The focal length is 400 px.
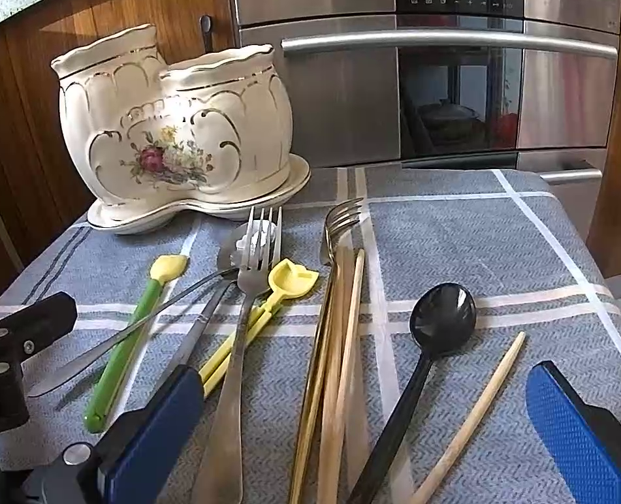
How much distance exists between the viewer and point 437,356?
16.5cm

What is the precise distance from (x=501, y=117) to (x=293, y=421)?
544 mm

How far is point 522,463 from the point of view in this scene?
0.389 ft

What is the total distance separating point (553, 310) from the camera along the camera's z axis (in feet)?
0.583

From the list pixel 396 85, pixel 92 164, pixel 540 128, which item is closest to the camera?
pixel 92 164

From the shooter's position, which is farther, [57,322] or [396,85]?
[396,85]

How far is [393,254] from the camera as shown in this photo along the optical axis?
0.784 ft

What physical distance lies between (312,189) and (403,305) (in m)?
0.152

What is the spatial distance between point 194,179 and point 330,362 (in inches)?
6.41

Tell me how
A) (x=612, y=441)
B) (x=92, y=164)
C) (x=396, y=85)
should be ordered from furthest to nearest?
1. (x=396, y=85)
2. (x=92, y=164)
3. (x=612, y=441)

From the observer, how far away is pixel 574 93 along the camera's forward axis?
0.501 meters

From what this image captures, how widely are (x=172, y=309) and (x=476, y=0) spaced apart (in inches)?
20.43

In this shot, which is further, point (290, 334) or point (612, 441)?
point (290, 334)

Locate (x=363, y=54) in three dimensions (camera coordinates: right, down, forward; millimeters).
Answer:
(62, -254, 470)

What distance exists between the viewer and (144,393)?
0.574 ft

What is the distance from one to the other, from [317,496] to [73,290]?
0.736 feet

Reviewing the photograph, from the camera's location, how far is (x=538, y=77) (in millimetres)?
489

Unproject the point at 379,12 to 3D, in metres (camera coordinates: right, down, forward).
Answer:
(0.078, -0.306, 0.441)

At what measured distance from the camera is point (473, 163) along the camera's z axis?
0.567m

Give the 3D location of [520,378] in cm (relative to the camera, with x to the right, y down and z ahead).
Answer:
(8.9, 5.5, 15.0)

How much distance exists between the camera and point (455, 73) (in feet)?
1.606

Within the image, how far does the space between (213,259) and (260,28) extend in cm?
33.7
